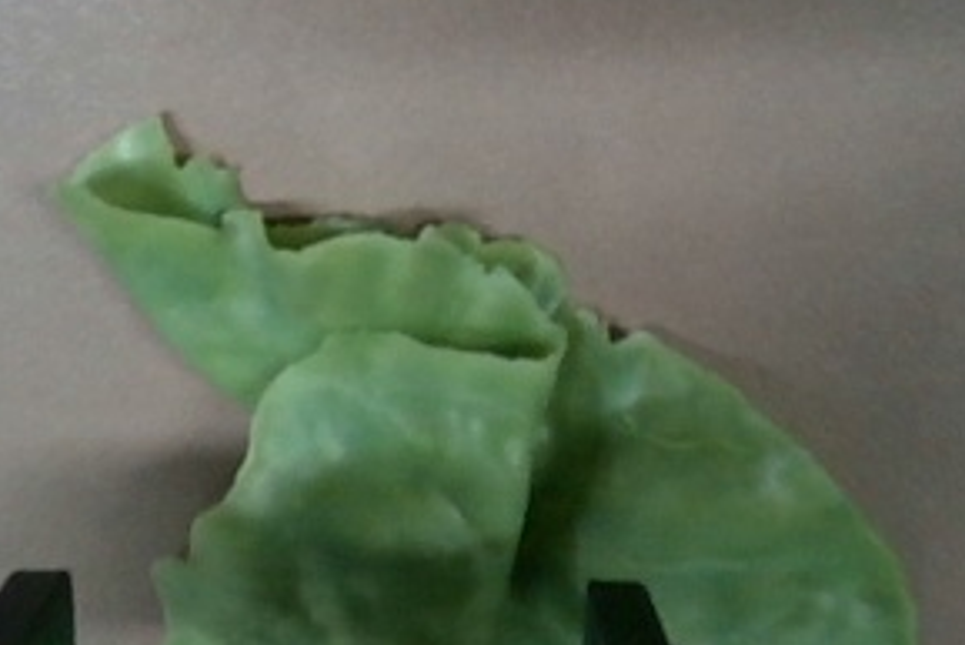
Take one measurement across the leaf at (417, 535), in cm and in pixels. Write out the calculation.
Physical size ≈ 8.9 cm
Endpoints: (158, 567), (834, 486)
Size in pixels = sqrt((834 - 158)^2 + (567 - 486)^2) = 681 px
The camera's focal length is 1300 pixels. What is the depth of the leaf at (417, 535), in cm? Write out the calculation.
Distance = focal length * physical size / size in pixels = 1300 * 8.9 / 681 = 17.0 cm
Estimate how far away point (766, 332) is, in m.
0.170
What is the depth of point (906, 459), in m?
0.173
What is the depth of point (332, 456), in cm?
16.2
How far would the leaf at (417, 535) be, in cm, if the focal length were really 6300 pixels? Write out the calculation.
Distance = focal length * physical size / size in pixels = 6300 * 8.9 / 681 = 82.3 cm
